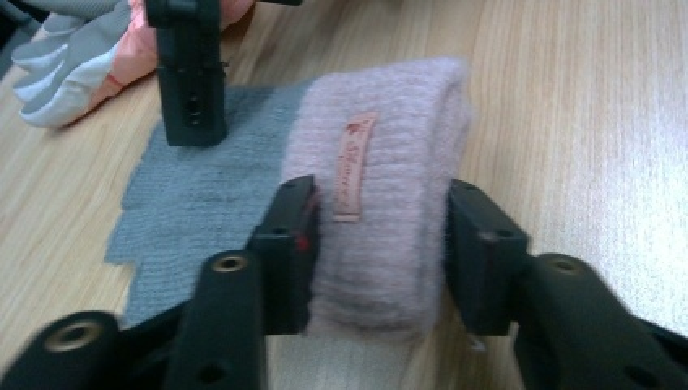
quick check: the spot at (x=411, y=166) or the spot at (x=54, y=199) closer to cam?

The spot at (x=411, y=166), by the look of it.

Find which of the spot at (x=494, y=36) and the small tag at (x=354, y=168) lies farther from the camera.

That would be the spot at (x=494, y=36).

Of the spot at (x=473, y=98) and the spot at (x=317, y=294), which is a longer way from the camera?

The spot at (x=473, y=98) is the more distant one.

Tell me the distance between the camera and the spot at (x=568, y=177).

4.1 inches.

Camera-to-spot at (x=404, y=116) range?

I'd estimate 3.8 inches.

